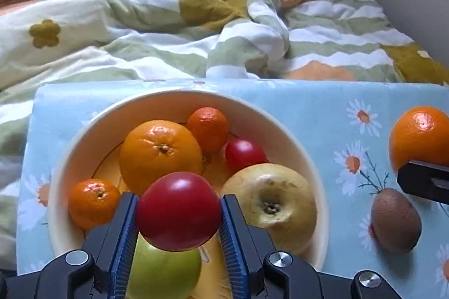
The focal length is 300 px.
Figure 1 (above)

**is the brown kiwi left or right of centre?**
right

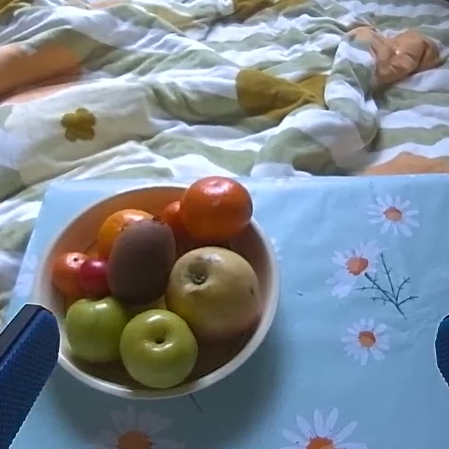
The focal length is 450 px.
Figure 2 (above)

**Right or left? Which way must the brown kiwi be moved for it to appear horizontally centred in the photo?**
right

